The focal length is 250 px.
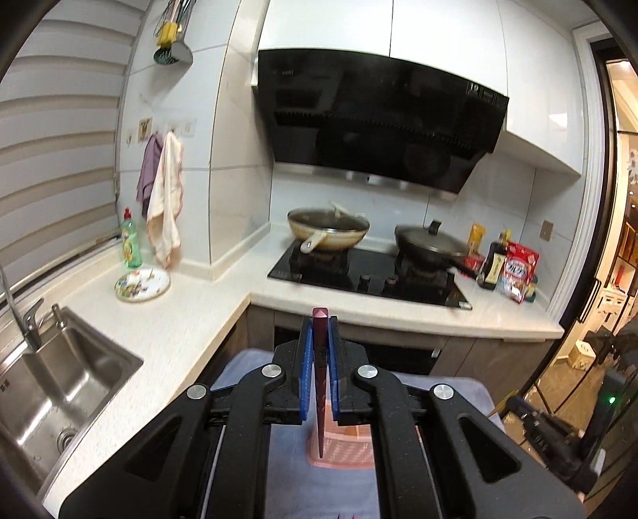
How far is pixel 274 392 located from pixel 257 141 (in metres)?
1.001

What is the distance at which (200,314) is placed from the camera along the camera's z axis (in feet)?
1.931

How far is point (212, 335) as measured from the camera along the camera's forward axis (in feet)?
1.724

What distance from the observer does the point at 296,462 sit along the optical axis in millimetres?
325

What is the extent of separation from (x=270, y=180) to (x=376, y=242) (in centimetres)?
61.3

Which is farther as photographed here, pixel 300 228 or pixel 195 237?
pixel 300 228

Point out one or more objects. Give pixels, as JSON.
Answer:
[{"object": "dark red chopstick", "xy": [320, 383]}]

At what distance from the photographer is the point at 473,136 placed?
0.667 meters

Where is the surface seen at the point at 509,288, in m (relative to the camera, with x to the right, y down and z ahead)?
(0.868, 0.132, 0.877)

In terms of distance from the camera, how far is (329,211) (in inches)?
37.88

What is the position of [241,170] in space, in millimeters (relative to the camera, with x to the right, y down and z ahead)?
(-284, -319, 813)

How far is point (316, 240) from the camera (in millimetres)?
810

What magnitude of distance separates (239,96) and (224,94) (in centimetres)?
9.3

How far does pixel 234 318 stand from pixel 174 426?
632 millimetres

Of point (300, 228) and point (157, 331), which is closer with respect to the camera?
point (157, 331)

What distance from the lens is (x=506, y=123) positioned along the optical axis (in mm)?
581

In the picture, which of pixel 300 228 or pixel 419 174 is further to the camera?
pixel 419 174

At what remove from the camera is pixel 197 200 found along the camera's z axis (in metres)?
0.656
